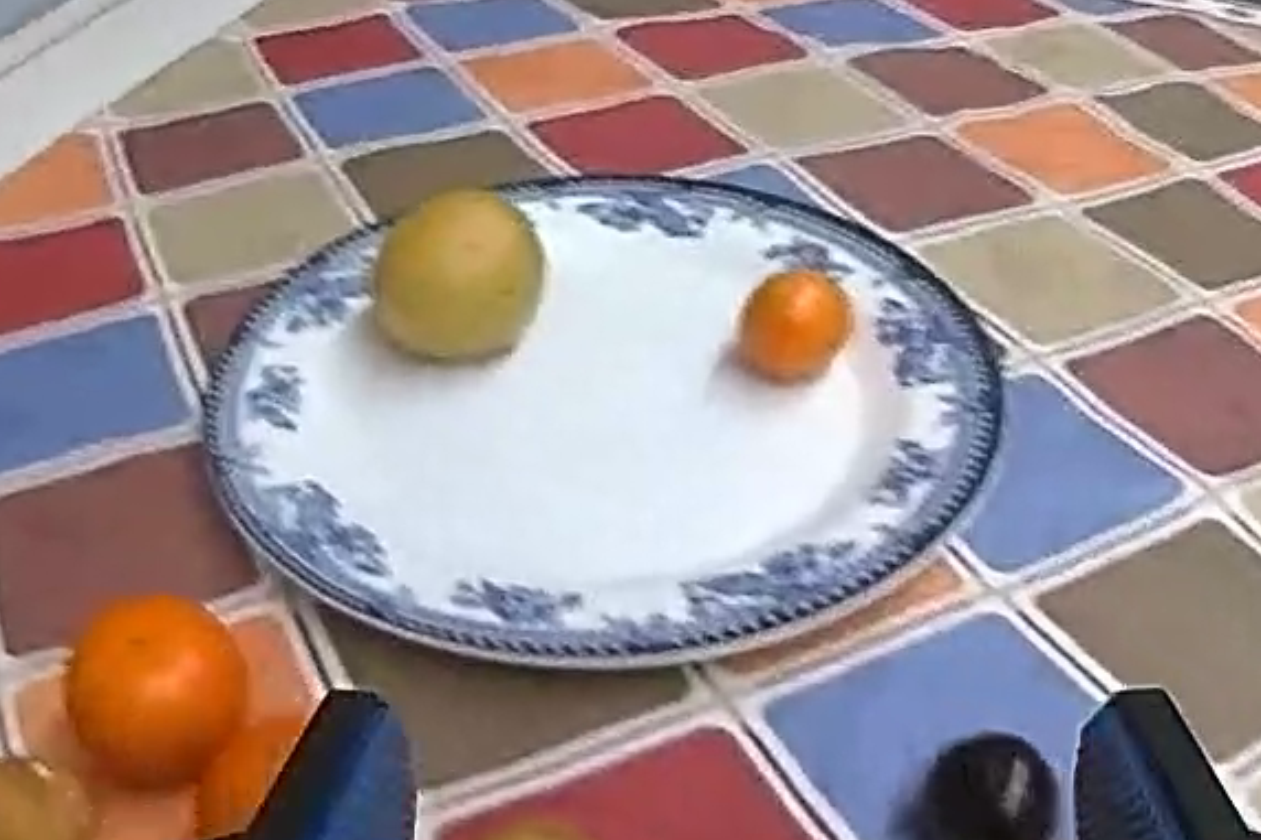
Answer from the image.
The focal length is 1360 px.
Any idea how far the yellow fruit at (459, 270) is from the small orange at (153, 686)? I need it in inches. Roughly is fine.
Around 6 in.
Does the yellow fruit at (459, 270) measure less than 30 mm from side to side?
No.
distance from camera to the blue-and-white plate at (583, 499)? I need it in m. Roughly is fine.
Around 0.34 m.
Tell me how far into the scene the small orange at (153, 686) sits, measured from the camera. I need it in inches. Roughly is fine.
Around 10 in.
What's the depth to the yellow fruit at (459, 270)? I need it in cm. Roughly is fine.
Around 37 cm.
